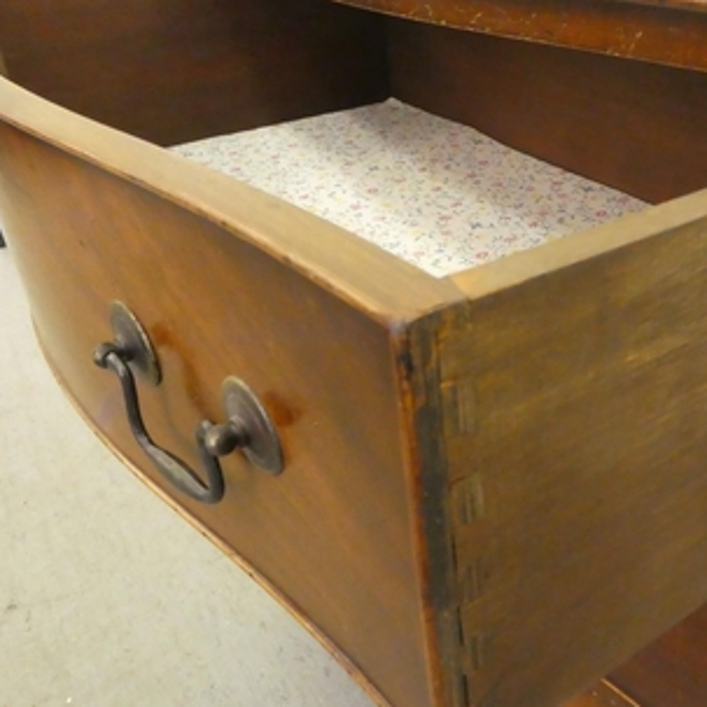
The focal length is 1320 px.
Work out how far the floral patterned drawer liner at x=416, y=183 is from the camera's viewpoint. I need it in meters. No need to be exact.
1.06 m
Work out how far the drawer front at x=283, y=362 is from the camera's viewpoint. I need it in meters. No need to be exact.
0.67 m
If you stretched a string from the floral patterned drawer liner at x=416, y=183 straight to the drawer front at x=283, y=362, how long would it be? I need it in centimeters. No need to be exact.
41 cm
